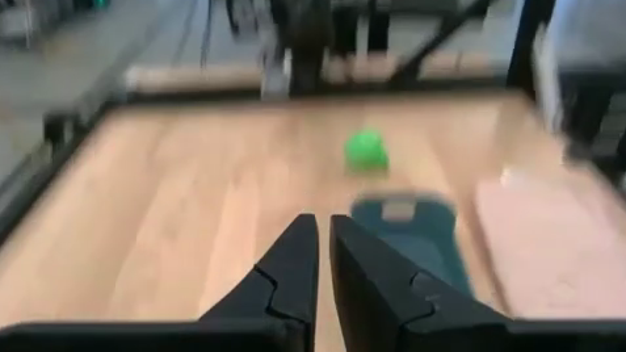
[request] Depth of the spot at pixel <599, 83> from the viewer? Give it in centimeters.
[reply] I'd say 73.3 cm.
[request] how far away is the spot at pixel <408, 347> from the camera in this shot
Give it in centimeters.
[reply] It's roughly 5.8 cm from the lens.
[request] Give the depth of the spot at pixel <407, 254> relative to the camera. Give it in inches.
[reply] About 17.5 in from the camera.
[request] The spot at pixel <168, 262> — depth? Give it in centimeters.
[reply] It's about 45.4 cm away.
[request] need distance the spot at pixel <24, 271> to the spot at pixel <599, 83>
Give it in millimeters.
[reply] Roughly 885 mm in a straight line.
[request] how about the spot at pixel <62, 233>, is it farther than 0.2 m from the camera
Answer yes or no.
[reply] yes
